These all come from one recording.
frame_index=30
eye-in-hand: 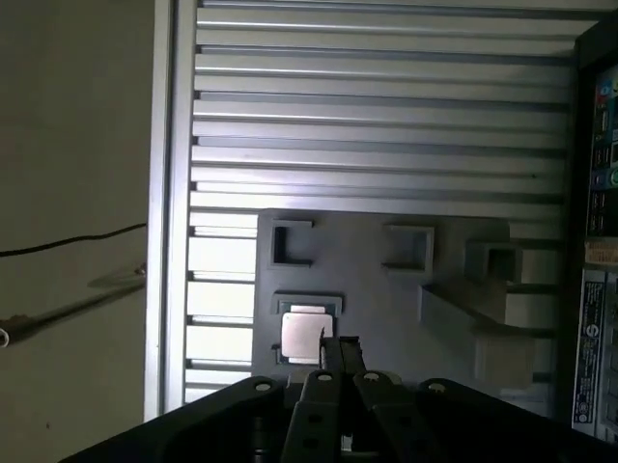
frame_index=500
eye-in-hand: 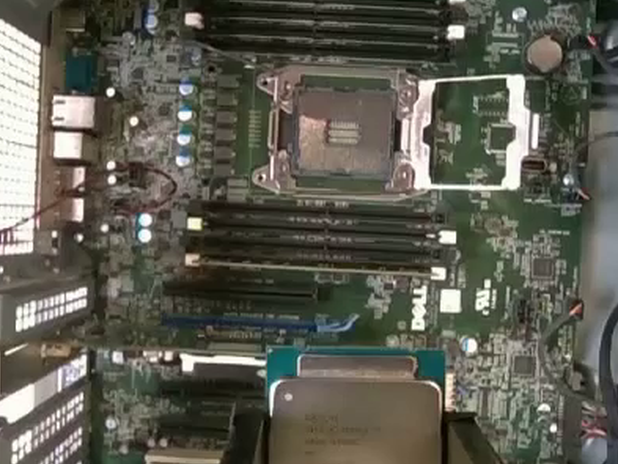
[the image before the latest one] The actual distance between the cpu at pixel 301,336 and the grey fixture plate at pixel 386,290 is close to 3.2 inches.
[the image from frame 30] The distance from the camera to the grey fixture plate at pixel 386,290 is 12.9 inches.
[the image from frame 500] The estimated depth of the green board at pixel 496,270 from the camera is 14.5 inches.
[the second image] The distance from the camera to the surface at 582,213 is 14.5 inches.
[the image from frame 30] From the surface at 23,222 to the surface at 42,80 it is 17.1 inches.
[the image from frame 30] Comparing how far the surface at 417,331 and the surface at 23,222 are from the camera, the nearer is the surface at 417,331.
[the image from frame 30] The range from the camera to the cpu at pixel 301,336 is 12.4 inches.
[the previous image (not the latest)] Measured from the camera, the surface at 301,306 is 12.5 inches away.
